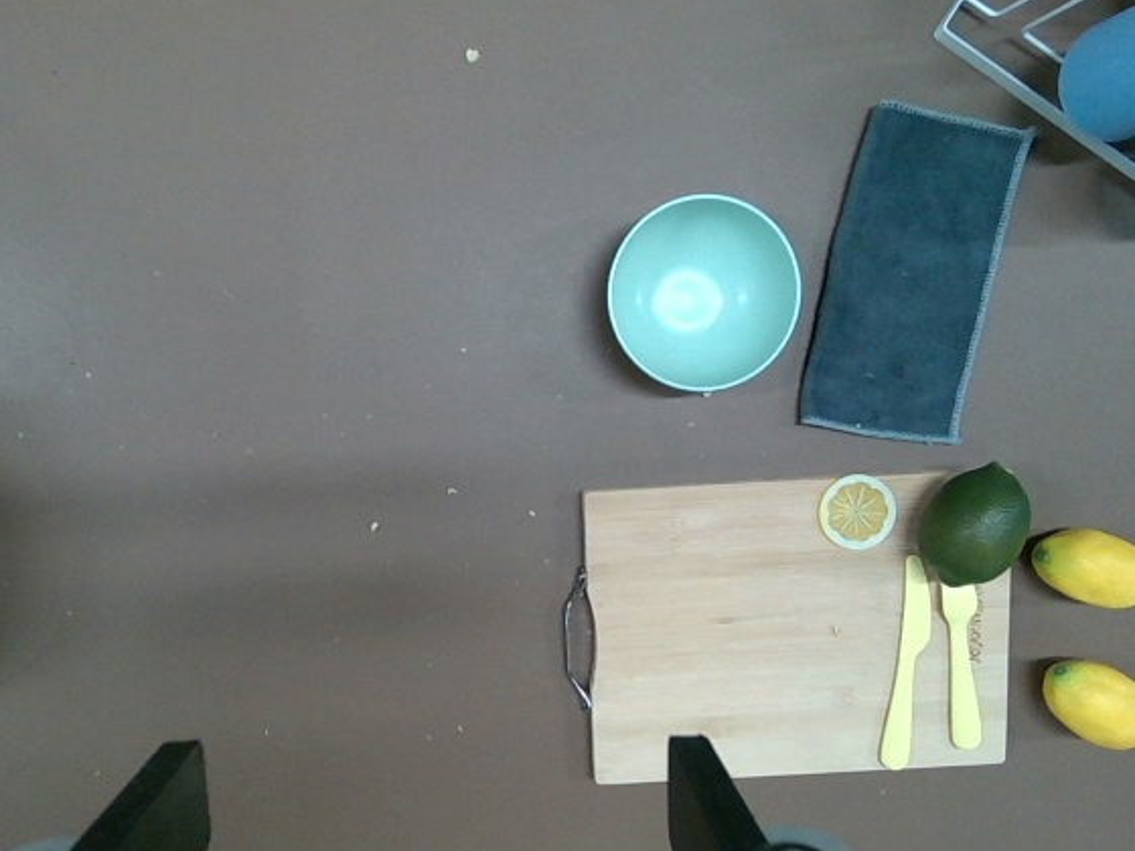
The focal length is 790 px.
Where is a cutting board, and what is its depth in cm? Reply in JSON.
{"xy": [744, 633], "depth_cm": 60.6}
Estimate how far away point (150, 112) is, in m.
0.57
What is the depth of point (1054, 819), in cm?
63.3
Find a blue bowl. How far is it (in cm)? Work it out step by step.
Pixel: (704, 280)
Edges: (704, 195), (704, 390)
Span in pixels = 390 - 195 = 195 px
Real span ≈ 13.5 cm
Depth = focal length · real span / span in pixels = 790 · 13.5 / 195 = 54.7 cm
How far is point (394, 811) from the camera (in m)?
0.64
